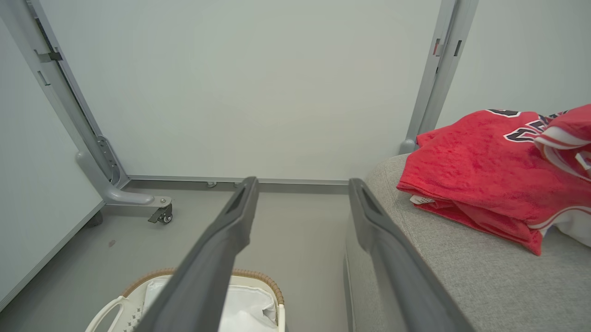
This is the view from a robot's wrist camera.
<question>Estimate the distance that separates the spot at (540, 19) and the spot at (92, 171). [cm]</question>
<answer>119.9cm</answer>
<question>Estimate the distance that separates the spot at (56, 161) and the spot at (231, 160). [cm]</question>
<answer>44.1cm</answer>
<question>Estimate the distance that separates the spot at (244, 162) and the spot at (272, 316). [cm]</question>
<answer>46.8cm</answer>
